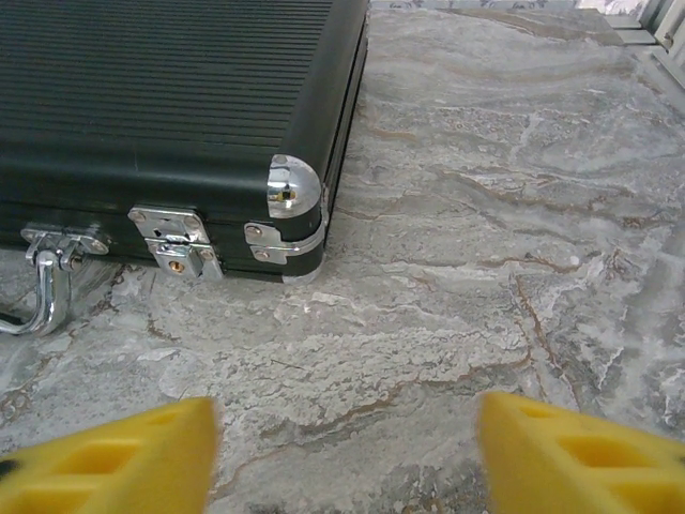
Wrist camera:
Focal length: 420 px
Depth reading at the black case near [161, 96] (cm)? Just the number.
16.4
Distance from point [518, 225] to the black case near [161, 96] (cm)? Just the number.
17.1
Depth estimate for point [227, 112], please. (Unit: cm) Just the number.
15.6
Point [653, 459] is it farther from camera than point [434, 470]? Answer yes or no.
No.
Is point [518, 225] in excess of 10cm from the lens? Answer yes or no.
Yes.
Depth comparison between point [278, 240] and point [454, 114]: which is farther?
point [454, 114]
What is the depth value of point [406, 303] (cm)? Just the number.
18.0
